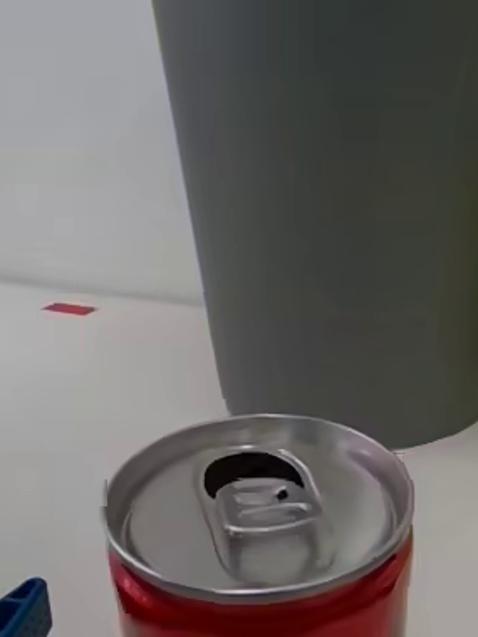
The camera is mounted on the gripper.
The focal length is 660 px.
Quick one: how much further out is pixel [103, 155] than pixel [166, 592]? 45.2 cm
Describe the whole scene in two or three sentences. An opened red drink can with a silver top stands in the foreground on a white surface. Behind it is a large, dark gray tapered container, and a small flat red mark lies on the surface to the left. Part of a blue object pokes in at the lower left corner.
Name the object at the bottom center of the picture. An opened red drink can.
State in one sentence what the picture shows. The picture shows a close view of an opened red drink can in front of a large gray container on a white surface.
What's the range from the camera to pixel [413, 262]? 27.6 cm
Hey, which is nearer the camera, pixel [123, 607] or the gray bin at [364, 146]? pixel [123, 607]
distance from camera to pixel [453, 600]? 21.5 cm
